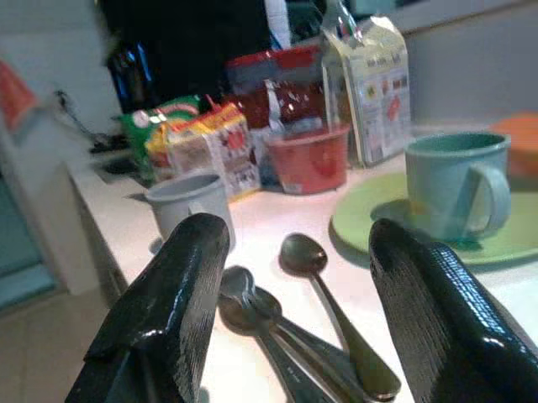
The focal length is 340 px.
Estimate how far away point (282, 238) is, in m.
0.377
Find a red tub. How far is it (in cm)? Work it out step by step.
Position in the image: (308, 159)
Opposite edges: (276, 170), (346, 154)
Apparent size = √((346 − 276)² + (170 − 154)²) = 72 px
Physical size ≈ 10.5 cm
Depth = focal length × physical size ÷ apparent size = 340 × 10.5 ÷ 72 = 49.6 cm
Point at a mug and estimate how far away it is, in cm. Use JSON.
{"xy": [458, 189], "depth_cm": 27.2}
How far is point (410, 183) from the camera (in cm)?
30.9
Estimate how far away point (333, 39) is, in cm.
52.8
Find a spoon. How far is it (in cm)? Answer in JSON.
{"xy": [303, 258], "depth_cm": 31.1}
